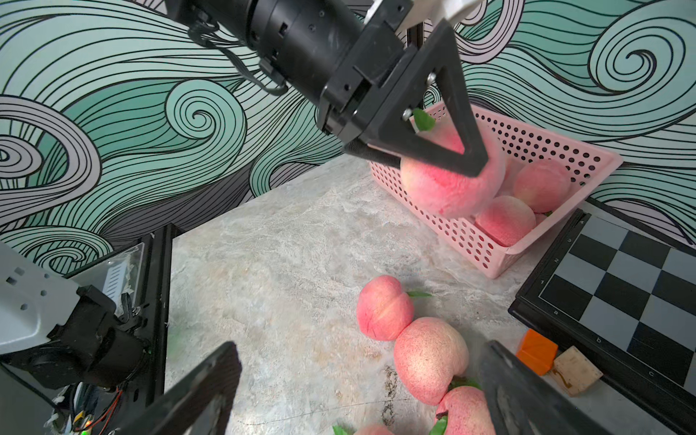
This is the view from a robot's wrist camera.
> In this image, how far are the gripper's fingertips from the pink peach located at (506, 221) (cm)?
32.0 centimeters
> The tan block — how much sideways and how much up or down to line up (cm)?
22.6 centimeters right / 16.1 centimeters down
> Looking at the gripper, is the orange cube off to its left or its right?
right
